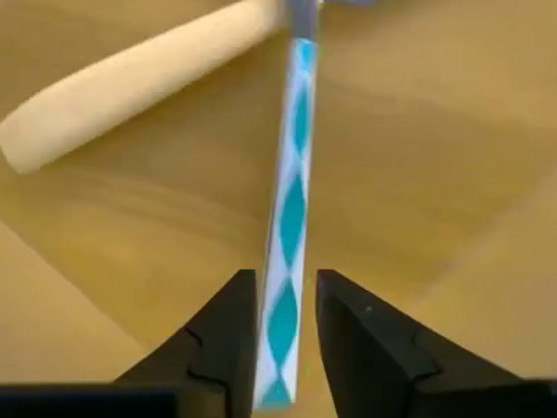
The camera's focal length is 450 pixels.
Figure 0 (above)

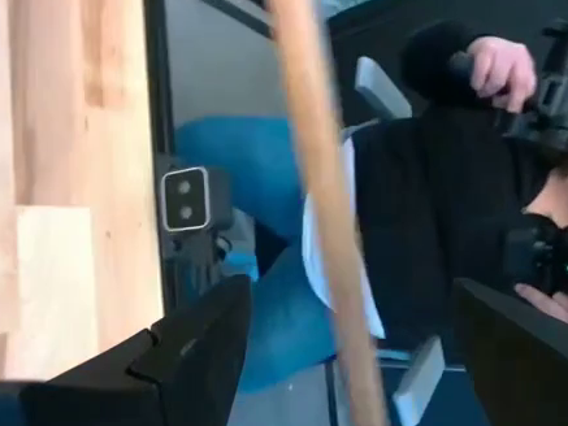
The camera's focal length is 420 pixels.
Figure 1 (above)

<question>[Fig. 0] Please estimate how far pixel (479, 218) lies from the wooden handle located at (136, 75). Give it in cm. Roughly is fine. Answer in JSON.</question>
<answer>{"answer_cm": 12}</answer>
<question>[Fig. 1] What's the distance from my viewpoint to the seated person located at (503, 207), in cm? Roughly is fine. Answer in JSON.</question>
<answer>{"answer_cm": 65}</answer>
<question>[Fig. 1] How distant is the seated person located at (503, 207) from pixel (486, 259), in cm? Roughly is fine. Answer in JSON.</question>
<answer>{"answer_cm": 9}</answer>
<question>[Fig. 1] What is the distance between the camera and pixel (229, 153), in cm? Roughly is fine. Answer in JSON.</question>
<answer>{"answer_cm": 89}</answer>
